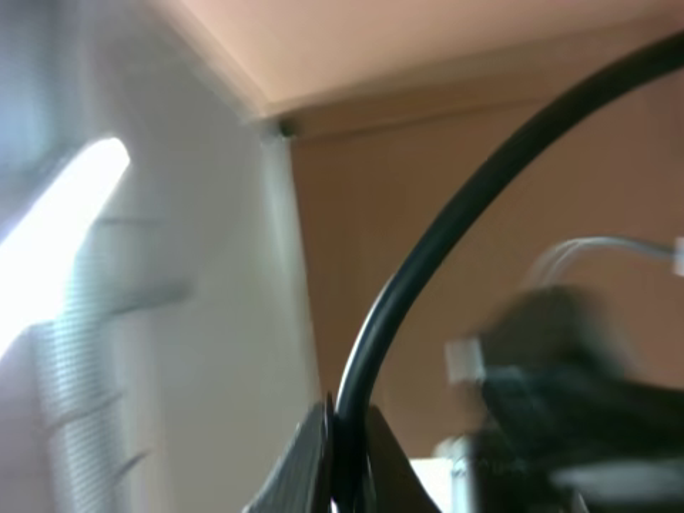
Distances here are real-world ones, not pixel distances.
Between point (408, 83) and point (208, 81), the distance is 1872 mm.
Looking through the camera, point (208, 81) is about 2505 mm away.
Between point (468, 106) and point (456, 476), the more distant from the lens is point (468, 106).
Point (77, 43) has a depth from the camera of 2182 mm.
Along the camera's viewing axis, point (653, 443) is 202 mm out.
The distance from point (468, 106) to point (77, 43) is 2093 mm.
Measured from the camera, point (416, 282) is 84 mm away.
